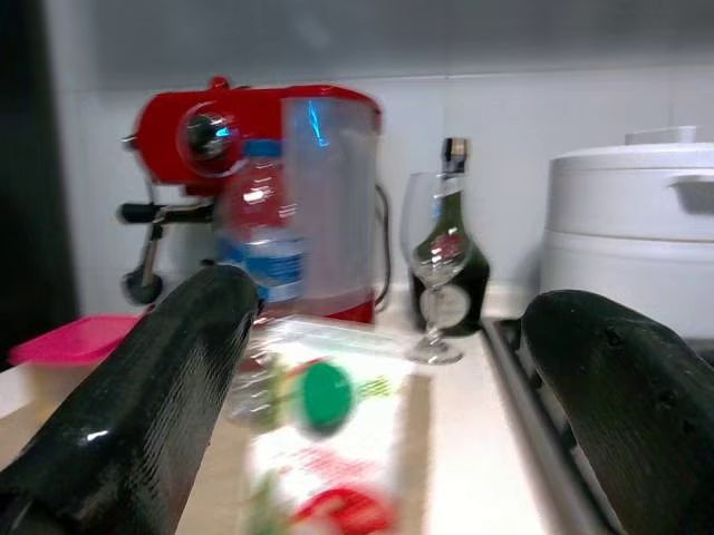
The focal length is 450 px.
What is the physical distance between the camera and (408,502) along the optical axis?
0.27 m

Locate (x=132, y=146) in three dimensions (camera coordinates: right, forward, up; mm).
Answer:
(-233, 477, 127)

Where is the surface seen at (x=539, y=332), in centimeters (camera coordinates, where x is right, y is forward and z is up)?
(4.0, 9.6, -1.4)

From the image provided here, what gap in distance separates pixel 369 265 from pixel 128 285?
301 millimetres

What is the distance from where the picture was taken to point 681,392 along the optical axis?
2.40 inches

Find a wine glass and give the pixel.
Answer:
(431, 269)

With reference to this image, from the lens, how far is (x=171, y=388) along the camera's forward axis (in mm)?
63

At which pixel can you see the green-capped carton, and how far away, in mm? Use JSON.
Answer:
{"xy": [324, 445], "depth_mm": 209}

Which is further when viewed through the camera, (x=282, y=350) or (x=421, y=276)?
(x=421, y=276)

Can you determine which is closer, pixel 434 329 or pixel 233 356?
pixel 233 356

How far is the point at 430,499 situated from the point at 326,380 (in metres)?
0.12

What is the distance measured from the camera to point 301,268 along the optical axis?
0.35 metres

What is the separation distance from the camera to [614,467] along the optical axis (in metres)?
0.07

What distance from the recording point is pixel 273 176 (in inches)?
13.46

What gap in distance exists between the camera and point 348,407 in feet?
0.70

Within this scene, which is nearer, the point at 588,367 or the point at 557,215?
the point at 588,367

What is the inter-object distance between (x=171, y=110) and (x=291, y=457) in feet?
1.25

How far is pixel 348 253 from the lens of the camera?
0.49 meters

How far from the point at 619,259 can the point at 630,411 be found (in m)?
0.35
